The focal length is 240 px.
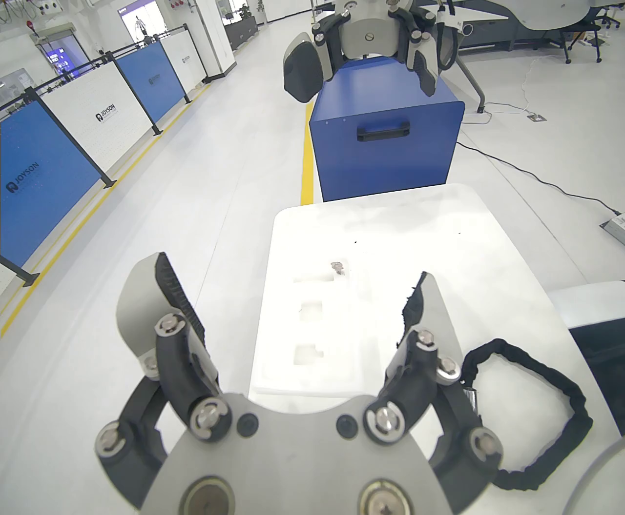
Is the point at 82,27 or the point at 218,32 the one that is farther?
the point at 218,32

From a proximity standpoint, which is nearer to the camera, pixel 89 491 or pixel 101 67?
pixel 89 491

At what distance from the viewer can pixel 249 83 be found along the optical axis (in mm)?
4331

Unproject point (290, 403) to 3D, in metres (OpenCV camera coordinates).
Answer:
(-0.015, 0.239, 0.389)

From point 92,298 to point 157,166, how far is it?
1.966 meters

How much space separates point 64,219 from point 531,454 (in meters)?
3.753

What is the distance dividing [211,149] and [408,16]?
3.086m

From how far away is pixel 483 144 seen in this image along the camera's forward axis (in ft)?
5.794

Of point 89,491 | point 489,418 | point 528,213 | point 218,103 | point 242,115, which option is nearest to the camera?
point 489,418

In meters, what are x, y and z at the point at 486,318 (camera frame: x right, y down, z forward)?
(0.360, 0.108, 0.433)

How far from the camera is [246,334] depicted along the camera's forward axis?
1191mm

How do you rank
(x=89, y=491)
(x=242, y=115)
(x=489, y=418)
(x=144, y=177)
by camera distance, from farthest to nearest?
(x=242, y=115) > (x=144, y=177) > (x=89, y=491) > (x=489, y=418)

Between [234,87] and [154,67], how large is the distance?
4.595ft

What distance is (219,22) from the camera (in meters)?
4.850

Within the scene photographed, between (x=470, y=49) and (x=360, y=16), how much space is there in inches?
184.62

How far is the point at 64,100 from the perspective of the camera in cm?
234.4

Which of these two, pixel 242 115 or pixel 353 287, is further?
pixel 242 115

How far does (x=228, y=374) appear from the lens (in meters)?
1.083

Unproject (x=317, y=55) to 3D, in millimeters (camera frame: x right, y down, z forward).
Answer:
(18, -204, 220)

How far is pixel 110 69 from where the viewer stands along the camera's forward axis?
287.5 centimetres

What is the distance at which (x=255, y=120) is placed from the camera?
10.062 feet

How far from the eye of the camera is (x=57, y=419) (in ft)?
3.508

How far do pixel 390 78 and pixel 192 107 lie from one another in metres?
4.809
